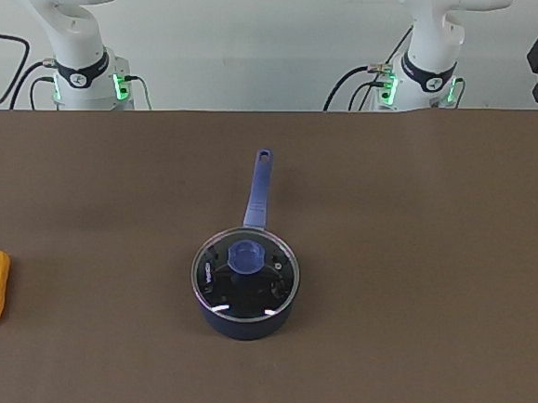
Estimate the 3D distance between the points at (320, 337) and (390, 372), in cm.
12.2
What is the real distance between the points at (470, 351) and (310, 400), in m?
0.275
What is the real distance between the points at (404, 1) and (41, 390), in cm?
99.3
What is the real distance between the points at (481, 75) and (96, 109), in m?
1.367
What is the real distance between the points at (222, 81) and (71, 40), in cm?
84.8
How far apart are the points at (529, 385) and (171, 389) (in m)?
0.556
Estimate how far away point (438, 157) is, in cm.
116.5
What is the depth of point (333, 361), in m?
0.911
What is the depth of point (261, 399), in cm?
87.6
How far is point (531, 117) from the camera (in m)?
1.238
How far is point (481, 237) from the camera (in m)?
1.048
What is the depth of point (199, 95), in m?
2.049
